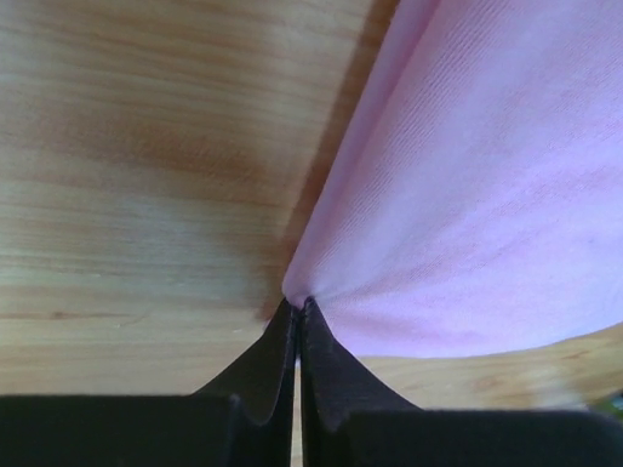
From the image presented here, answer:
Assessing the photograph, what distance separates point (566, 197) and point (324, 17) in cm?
8.9

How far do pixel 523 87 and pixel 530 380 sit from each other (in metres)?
0.32

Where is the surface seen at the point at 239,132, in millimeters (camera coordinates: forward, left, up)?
(90, 14, 19)

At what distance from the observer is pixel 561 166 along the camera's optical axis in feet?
0.39

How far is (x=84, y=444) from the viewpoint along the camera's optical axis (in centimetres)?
3.0

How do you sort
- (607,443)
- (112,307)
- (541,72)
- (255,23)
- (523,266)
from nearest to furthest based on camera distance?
(607,443)
(255,23)
(541,72)
(112,307)
(523,266)

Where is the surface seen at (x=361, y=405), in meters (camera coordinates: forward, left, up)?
(0.073, -0.008, -0.027)

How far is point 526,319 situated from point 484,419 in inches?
7.06

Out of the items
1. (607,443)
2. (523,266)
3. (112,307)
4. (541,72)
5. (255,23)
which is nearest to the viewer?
(607,443)

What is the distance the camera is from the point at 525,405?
449 mm

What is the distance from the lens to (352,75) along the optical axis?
0.285 ft

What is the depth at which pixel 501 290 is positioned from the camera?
6.45 inches

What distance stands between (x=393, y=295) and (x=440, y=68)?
77 mm

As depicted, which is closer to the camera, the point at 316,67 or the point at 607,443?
the point at 607,443

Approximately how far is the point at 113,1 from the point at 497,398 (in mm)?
398

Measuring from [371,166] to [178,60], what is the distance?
1.82 inches

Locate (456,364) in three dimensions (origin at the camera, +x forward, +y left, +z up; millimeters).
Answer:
(265, -81, -74)

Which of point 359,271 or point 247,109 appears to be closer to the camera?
point 247,109

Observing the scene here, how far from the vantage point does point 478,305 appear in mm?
168

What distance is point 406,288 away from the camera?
14.5cm

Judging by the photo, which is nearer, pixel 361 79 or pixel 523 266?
pixel 361 79

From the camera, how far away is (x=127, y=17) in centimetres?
6.7

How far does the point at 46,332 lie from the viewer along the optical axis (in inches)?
4.94
